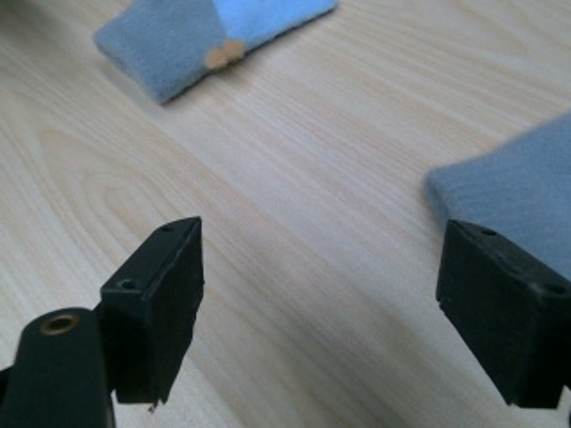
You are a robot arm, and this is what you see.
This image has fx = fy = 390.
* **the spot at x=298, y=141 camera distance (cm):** 16
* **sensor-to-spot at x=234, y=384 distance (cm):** 12
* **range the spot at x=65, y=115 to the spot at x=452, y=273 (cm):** 18
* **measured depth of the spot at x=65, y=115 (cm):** 18
